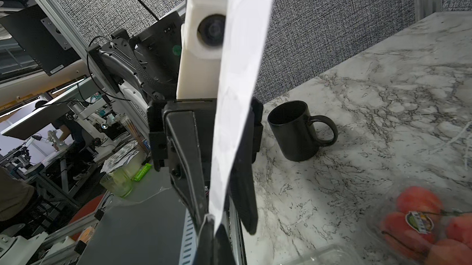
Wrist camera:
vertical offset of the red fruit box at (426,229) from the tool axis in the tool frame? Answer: down by 9.8 centimeters
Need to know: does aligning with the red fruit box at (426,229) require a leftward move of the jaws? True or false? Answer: false
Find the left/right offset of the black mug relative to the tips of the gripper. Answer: right by 16.6 centimeters
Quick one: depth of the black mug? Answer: 38.9 centimeters
